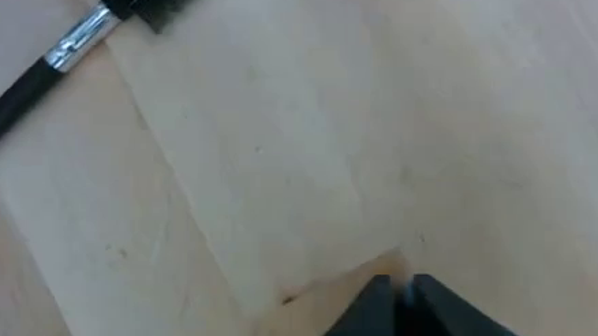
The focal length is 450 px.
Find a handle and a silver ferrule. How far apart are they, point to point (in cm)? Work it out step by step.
Handle: pixel (40, 77), depth ≈ 10.6 cm
Silver ferrule: pixel (94, 26), depth ≈ 10.6 cm
Offset in the image plane ≈ 1.8 cm
Depth offset = 10.6 - 10.6 = 0.0 cm
Straight-line distance = √(offset in the image plane² + depth offset²) = √(1.8² + 0.0²) = 1.8 cm
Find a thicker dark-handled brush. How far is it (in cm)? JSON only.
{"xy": [156, 7], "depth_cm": 10.4}
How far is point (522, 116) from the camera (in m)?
0.10
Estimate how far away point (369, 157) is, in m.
0.10
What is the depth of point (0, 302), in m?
0.11
